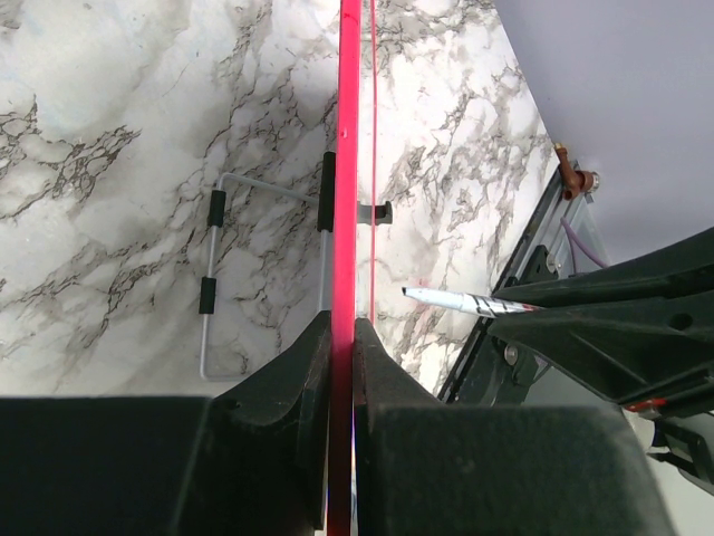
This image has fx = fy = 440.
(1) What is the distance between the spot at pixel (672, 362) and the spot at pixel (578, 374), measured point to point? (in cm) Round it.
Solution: 4 centimeters
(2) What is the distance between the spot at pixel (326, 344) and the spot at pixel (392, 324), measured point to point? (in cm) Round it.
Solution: 33 centimeters
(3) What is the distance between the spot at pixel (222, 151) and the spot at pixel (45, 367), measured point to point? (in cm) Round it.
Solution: 19 centimeters
